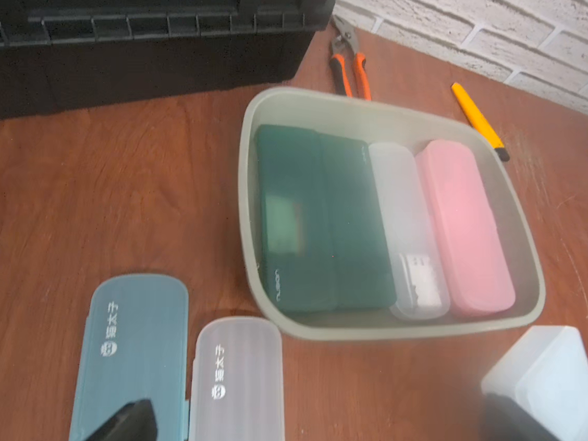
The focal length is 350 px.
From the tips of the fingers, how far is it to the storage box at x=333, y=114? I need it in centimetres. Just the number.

36.6

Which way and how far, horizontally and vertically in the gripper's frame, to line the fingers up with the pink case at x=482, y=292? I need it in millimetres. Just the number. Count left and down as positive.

[-181, 164]

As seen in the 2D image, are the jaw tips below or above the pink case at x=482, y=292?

below

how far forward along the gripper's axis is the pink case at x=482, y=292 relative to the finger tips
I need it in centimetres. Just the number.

24.7

